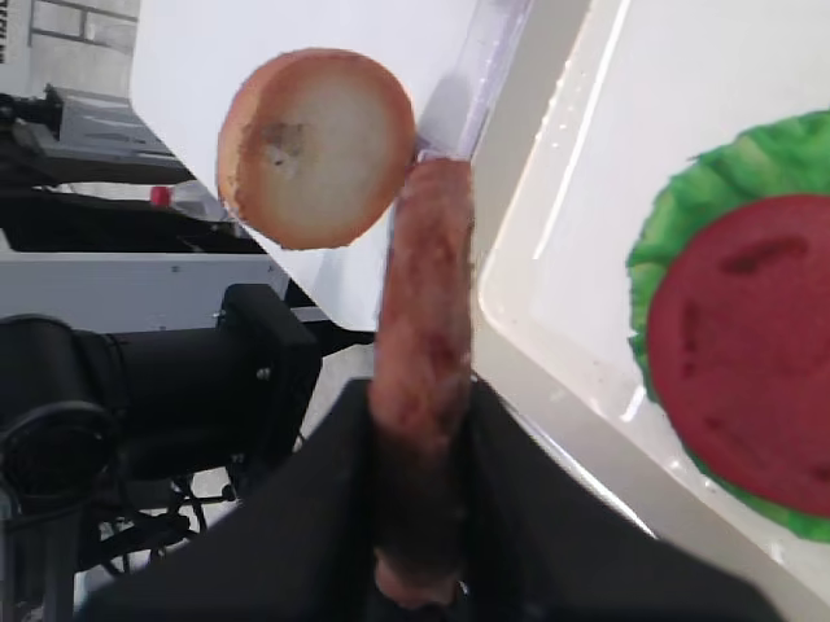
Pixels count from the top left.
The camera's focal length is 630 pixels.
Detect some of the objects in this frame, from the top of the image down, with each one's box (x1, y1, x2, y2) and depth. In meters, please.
white plastic tray: [479, 0, 830, 605], 0.231 m
white plastic tray: [131, 0, 530, 330], 0.301 m
bread bun: [218, 49, 416, 249], 0.276 m
green lettuce: [626, 111, 830, 542], 0.177 m
red tomato slice: [647, 196, 830, 517], 0.179 m

